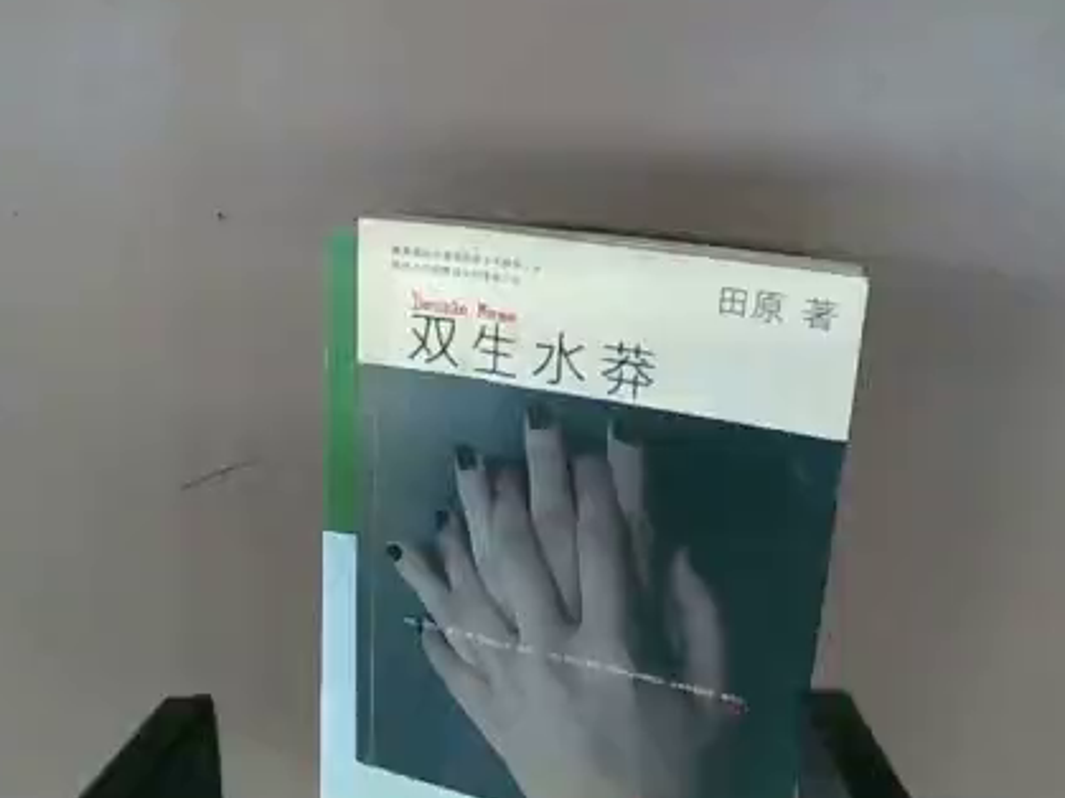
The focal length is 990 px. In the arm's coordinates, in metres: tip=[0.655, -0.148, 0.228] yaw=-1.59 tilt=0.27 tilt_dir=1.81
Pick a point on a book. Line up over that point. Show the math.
Book: pixel (593, 425)
Spot straight below the gripper: (679, 433)
Offset right in the picture ≈ -0.029 m
Offset up in the picture ≈ 0.000 m
Picture right, in the arm's axes = (cos(yaw), sin(yaw)) = (cos(-1.59), sin(-1.59)) = (-0.019, -1.000)
Picture up, in the arm's axes = (-sin(yaw), cos(yaw)) = (1.000, -0.019)
Move = offset right · picture right + offset up · picture up = -0.029 · (-0.019, -1.000) + 0.000 · (1.000, -0.019) = (0.001, 0.029) m
Target = tip + move = (0.655, -0.148) + (0.001, 0.029) = (0.656, -0.119) m
Length of the move = √(0.001² + 0.029²) = 0.029 m
Already lined up (within 0.02 m)? 0.029 ≥ 0.02, so no
